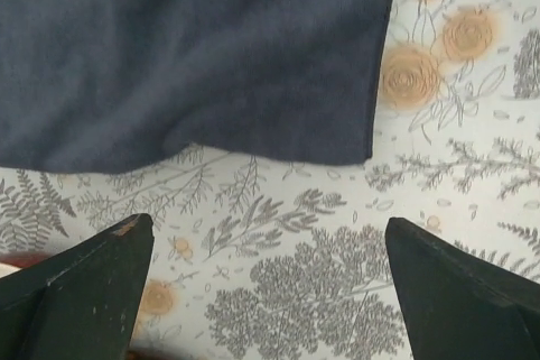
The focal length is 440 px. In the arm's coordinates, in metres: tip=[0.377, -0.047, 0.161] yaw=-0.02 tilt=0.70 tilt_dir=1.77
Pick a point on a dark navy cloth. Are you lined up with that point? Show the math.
Dark navy cloth: pixel (132, 30)
Spot straight below the gripper: (308, 160)
Offset right in the image ≈ -0.113 m
Offset up in the image ≈ 0.080 m
Image right, in the arm's axes = (cos(yaw), sin(yaw)) = (cos(-0.02), sin(-0.02)) = (1.000, -0.020)
Image up, in the arm's axes = (-sin(yaw), cos(yaw)) = (0.020, 1.000)
Move = offset right × image right + offset up × image up = -0.113 × (1.000, -0.020) + 0.080 × (0.020, 1.000) = (-0.111, 0.082) m
New position = tip + move = (0.377, -0.047) + (-0.111, 0.082) = (0.266, 0.035) m
Distance to move = √((-0.111)² + 0.082²) = 0.138 m
Lined up (within 0.02 m)? 0.138 ≥ 0.02, so no
